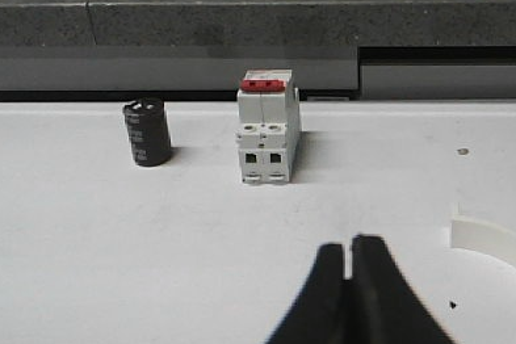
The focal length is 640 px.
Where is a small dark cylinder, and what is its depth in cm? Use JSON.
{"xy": [146, 122], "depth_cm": 48.5}
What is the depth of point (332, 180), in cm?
47.5
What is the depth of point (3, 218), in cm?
44.8
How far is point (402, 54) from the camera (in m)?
0.585
